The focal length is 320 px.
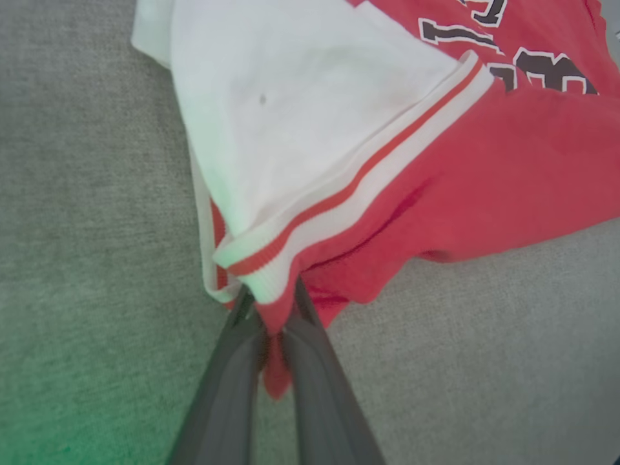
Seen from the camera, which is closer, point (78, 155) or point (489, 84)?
point (78, 155)

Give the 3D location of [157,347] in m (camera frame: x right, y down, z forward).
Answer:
(-0.039, 0.030, 0.078)

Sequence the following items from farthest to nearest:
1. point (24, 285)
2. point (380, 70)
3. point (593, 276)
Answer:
point (593, 276) → point (380, 70) → point (24, 285)

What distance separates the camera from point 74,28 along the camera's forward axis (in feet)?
0.270

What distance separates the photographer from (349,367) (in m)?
0.105

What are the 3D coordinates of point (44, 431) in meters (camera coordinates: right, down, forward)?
(-0.060, 0.045, 0.065)

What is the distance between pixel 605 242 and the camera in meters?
0.195

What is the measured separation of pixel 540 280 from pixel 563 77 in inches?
5.44

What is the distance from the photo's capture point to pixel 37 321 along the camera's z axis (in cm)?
6.7

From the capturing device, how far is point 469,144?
13.9cm

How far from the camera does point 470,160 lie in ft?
0.453

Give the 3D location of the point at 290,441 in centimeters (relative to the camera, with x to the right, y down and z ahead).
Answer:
(-0.6, 6.1, 9.3)

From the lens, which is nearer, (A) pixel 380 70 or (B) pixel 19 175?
(B) pixel 19 175

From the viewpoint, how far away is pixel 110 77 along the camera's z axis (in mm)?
84

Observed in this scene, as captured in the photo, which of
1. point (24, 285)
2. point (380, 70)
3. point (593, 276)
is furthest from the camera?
point (593, 276)

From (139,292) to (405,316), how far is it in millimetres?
88

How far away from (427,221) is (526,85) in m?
0.115

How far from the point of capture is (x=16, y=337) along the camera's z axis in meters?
0.065

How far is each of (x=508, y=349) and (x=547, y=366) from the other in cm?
3.1

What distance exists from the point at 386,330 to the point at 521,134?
0.402 ft

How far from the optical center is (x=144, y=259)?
80mm

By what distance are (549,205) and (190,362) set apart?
0.575 ft

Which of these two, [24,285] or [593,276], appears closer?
[24,285]
